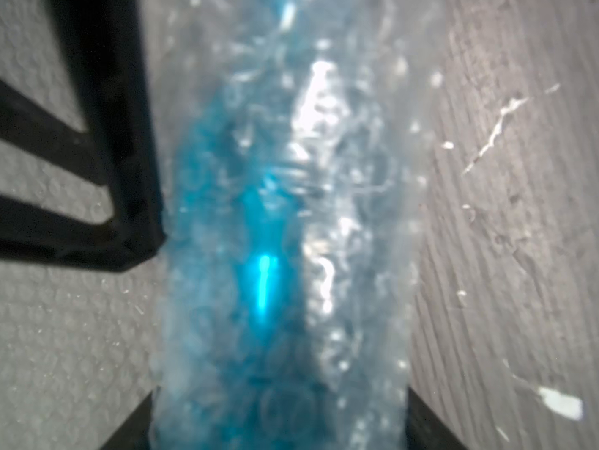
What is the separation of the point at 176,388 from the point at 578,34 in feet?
0.451

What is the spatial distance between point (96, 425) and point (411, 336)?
140 mm

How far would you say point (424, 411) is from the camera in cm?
7.7

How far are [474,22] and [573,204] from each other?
5.8 cm

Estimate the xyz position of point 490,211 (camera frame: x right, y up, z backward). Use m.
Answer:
(0.058, 0.004, -0.092)

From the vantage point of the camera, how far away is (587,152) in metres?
0.088

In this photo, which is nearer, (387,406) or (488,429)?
(387,406)

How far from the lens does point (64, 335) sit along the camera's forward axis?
12.1cm

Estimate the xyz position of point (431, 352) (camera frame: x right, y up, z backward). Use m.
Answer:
(0.042, -0.039, -0.096)

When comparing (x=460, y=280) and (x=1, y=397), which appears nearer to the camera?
(x=460, y=280)

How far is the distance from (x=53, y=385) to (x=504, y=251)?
0.629 ft

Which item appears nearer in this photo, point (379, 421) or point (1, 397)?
point (379, 421)

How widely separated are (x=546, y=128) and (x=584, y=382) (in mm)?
70

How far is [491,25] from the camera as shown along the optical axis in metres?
0.091

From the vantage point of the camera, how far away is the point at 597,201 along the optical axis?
3.45 inches

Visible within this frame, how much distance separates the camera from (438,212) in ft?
0.311

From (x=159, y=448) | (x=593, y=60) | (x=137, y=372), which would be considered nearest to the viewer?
(x=159, y=448)

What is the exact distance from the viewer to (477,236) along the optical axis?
3.66 inches

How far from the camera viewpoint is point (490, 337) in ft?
0.305

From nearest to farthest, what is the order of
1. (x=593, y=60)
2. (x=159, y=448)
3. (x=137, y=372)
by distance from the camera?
(x=159, y=448), (x=593, y=60), (x=137, y=372)

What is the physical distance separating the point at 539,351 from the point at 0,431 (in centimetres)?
23.5

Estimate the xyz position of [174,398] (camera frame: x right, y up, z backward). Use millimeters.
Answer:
(-27, -35, -60)

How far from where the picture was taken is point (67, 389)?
0.401ft
